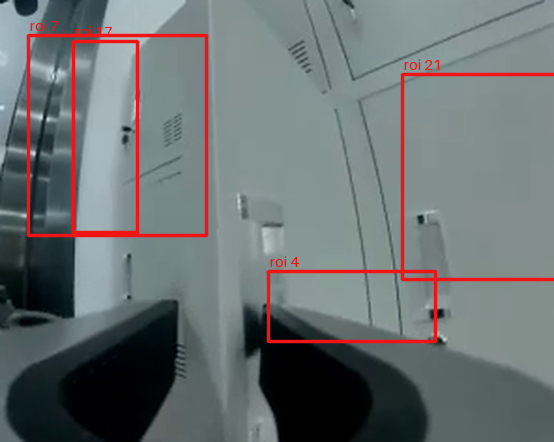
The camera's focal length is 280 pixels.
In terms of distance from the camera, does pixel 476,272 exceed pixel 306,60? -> No.
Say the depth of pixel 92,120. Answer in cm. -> ~62 centimeters.
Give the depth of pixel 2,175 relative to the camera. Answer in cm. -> ~55 centimeters.
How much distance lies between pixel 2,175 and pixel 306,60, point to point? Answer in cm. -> ~83 centimeters.
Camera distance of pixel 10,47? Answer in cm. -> ~55 centimeters.
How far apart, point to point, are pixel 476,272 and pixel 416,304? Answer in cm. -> ~7 centimeters.
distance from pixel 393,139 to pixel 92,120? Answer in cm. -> ~72 centimeters.
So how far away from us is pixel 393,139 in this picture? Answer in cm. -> ~30 centimeters.
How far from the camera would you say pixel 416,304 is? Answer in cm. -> ~28 centimeters.
